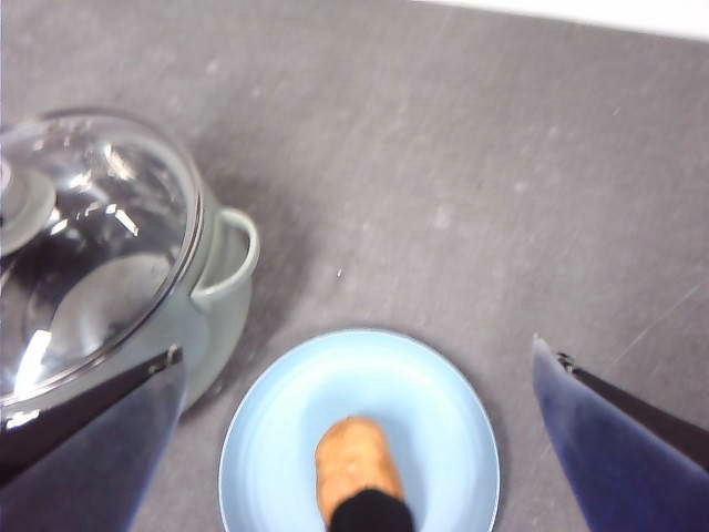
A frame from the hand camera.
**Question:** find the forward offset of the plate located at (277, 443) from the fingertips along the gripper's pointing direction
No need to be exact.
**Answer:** 20 centimetres.

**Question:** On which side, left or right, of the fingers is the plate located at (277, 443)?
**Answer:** Left.

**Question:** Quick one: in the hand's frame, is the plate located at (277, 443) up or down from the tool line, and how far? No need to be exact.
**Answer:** 20 centimetres down.

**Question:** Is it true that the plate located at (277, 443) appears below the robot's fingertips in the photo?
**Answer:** Yes.

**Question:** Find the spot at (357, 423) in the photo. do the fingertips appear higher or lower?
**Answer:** Higher.

